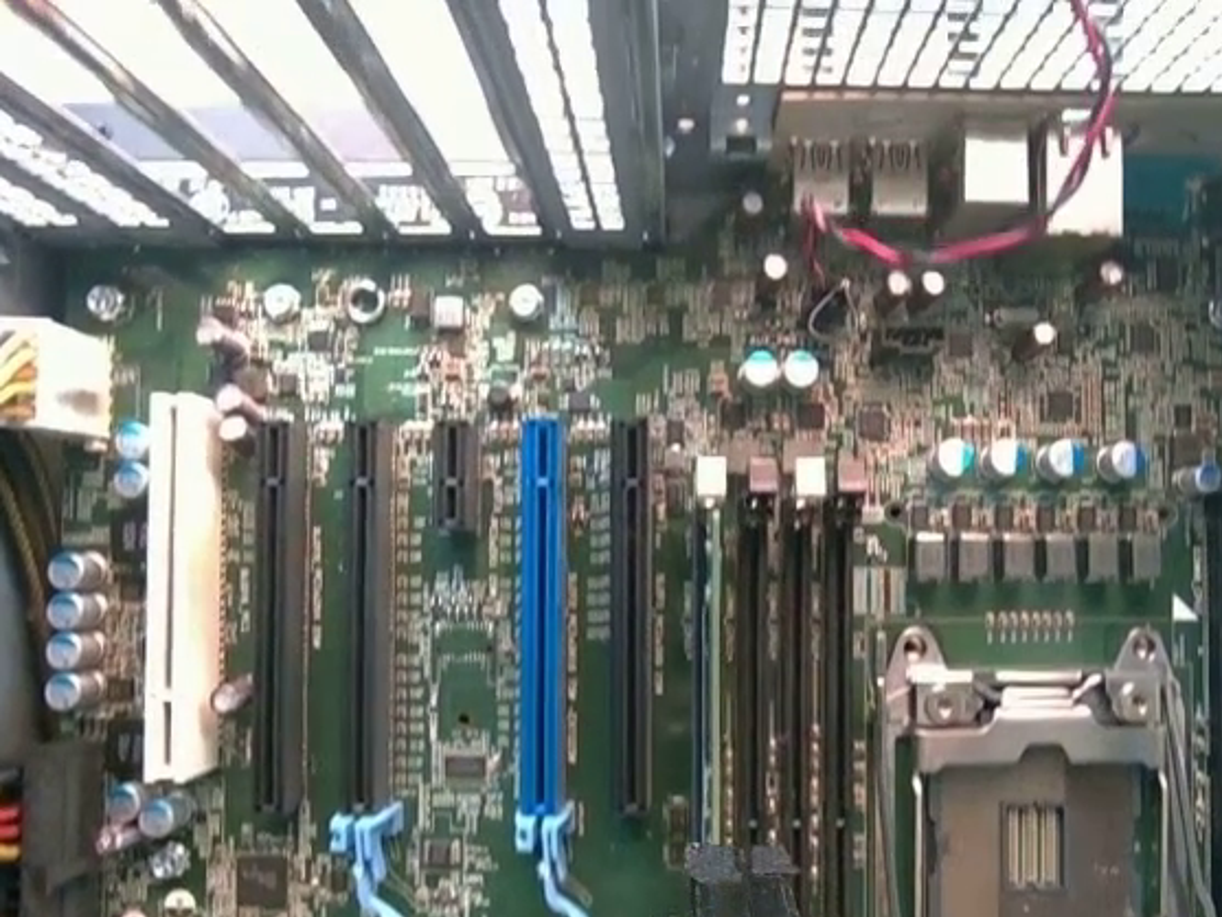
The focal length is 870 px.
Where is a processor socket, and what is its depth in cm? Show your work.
Position in the image: (1032, 823)
Edge pixels: (914, 816), (1166, 803)
Size in the image = sqrt((1166 - 914)^2 + (816 - 803)^2) = 252 px
Physical size ≈ 6.2 cm
Depth = focal length * physical size / size in the image = 870 * 6.2 / 252 = 21.4 cm
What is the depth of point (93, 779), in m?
0.196
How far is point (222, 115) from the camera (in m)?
0.149
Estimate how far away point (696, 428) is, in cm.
20.8
